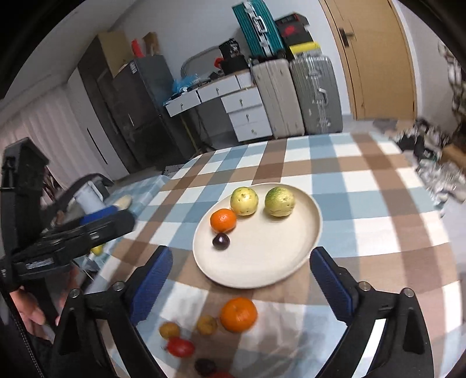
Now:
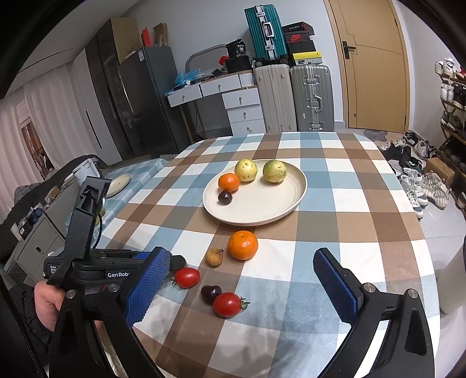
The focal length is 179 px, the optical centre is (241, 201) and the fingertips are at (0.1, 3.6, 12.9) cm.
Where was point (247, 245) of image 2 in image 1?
[243, 318]
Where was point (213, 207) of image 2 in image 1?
[206, 256]
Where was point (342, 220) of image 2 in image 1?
[367, 268]
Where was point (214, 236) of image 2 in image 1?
[208, 294]
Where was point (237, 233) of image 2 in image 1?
[231, 304]
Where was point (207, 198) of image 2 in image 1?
[199, 242]
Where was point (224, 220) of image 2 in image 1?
[216, 280]
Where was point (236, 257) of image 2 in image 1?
[231, 330]
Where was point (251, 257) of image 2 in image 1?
[248, 328]
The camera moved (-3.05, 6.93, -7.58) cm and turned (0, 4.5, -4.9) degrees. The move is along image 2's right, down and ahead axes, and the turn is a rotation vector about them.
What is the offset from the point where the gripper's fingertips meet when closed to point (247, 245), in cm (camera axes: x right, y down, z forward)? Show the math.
In image 1: (243, 318)
Lens distortion: too large to triangulate
Depth by eye ≈ 23.9 cm
Right of the camera = (x - centre x) * depth / focal length = (247 - 241) * 23.9 / 179 = 0.8 cm
Down from the camera = (y - centre y) * depth / focal length = (245 - 201) * 23.9 / 179 = 5.9 cm
Offset = (right, down, depth) - fingertips = (0.8, 5.9, 23.9) - (0.1, 3.6, 12.9) = (0.7, 2.3, 11.0) cm
Would closing now pinch that exact spot? no
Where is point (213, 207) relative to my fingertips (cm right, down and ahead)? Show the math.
In image 1: (206, 256)
Lens distortion: small
With the camera's turn undone = (206, 256) rotated by (0, -4.5, 4.9) degrees = (186, 253)
Disparity in y = 253 - 207 = 46 px
Pixels from centre = 253 - 201 = 52 px
Depth = (focal length * move down - pixels from centre * move ahead) / disparity = (179 * 6.93 - 52 * (-7.58)) / 46 = (1240.47 - (-394.16)) / 46 = 1634.63 / 46 = 35.5 cm
Right of the camera = (x - centre x) * depth / focal length = (213 - 241) * 35.5 / 179 = -5.6 cm
Down from the camera = (y - centre y) * depth / focal length = (207 - 201) * 35.5 / 179 = 1.2 cm
Offset = (right, down, depth) - fingertips = (-5.6, 1.2, 35.5) - (0.1, 3.6, 12.9) = (-5.7, -2.4, 22.6) cm
Would closing now pinch that exact spot? no
